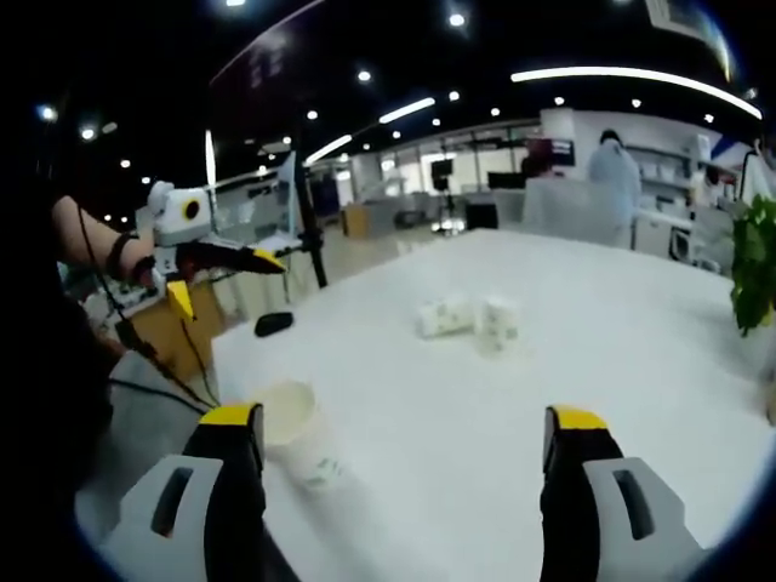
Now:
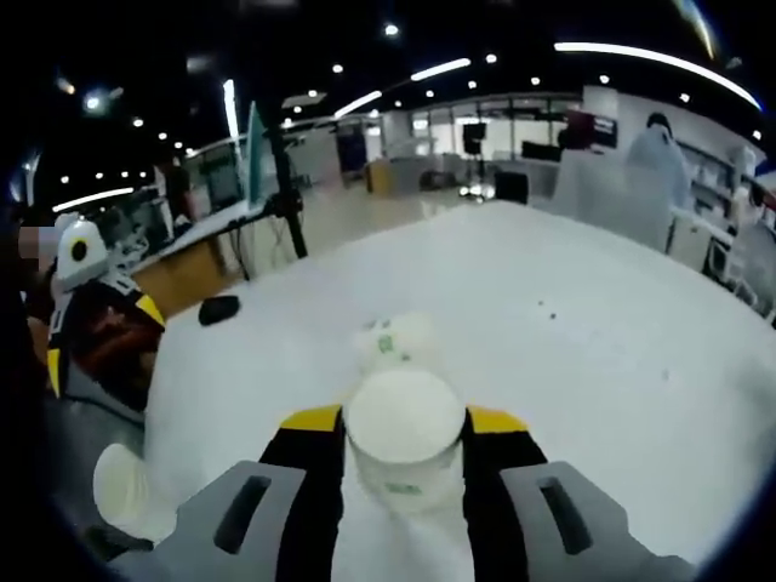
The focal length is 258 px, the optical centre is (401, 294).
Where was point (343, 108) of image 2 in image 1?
[314, 154]
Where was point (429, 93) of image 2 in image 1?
[396, 134]
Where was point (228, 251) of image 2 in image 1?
[226, 299]
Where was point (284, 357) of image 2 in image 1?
[358, 341]
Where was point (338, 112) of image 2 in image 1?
[310, 158]
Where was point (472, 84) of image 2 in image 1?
[436, 122]
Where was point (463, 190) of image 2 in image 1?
[435, 226]
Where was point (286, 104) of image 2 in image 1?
[262, 152]
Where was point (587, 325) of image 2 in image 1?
[559, 296]
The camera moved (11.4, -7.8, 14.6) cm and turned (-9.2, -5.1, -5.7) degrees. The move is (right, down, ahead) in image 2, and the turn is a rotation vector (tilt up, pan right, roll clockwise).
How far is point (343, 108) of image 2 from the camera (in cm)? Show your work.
In image 1: (314, 154)
Lens distortion: too large to triangulate
Estimated depth ≈ 442.2 cm
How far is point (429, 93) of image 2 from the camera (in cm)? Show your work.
In image 1: (396, 134)
Lens distortion: too large to triangulate
Estimated depth ≈ 426.9 cm
